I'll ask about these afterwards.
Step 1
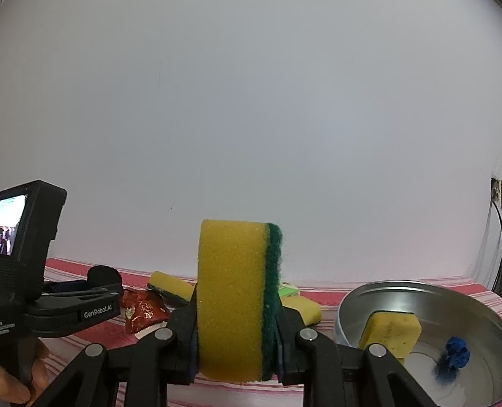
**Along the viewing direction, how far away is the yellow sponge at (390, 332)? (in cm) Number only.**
18.7

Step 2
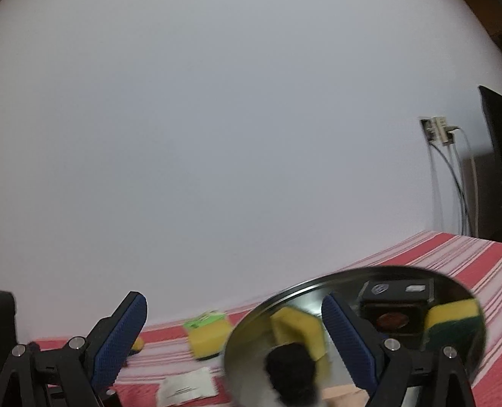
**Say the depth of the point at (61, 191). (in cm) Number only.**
38.6

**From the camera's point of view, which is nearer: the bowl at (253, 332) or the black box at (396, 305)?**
black box

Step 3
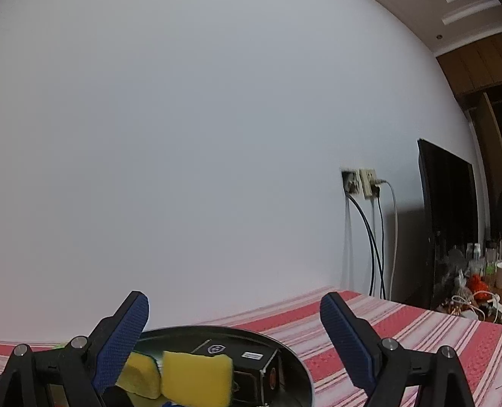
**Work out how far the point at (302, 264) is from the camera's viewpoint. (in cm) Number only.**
53.7

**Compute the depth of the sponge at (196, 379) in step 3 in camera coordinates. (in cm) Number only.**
16.1

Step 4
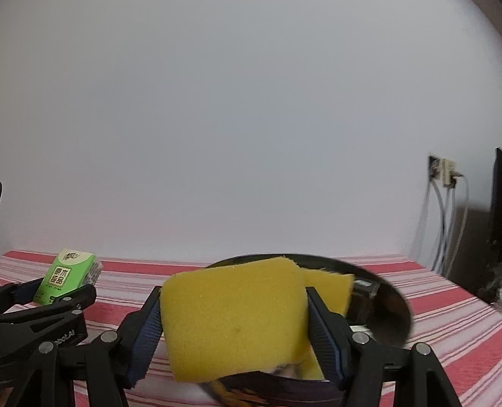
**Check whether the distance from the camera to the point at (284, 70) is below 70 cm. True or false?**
true

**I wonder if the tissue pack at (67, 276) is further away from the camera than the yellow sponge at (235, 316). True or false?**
true

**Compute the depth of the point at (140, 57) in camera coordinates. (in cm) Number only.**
40.0

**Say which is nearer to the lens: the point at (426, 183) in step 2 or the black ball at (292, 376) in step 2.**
black ball at (292, 376) in step 2

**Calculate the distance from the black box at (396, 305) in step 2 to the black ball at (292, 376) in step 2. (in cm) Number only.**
12.5

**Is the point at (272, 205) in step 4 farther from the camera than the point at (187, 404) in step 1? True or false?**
true

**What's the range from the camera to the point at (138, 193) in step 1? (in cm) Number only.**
44.5

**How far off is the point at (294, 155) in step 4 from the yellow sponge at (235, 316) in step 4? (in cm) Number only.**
43.1

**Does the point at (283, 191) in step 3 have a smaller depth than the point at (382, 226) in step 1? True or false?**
false

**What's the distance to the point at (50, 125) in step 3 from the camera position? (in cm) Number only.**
33.8

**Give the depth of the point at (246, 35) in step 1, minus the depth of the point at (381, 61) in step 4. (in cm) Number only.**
-8.0

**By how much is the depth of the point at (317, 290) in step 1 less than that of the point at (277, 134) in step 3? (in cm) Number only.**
13.5

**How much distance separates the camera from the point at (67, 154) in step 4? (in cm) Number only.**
42.2

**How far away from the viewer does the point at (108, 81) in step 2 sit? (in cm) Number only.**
38.3

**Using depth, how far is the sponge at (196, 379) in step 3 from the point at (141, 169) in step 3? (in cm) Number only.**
37.9

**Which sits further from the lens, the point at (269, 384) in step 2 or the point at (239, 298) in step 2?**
point at (239, 298) in step 2

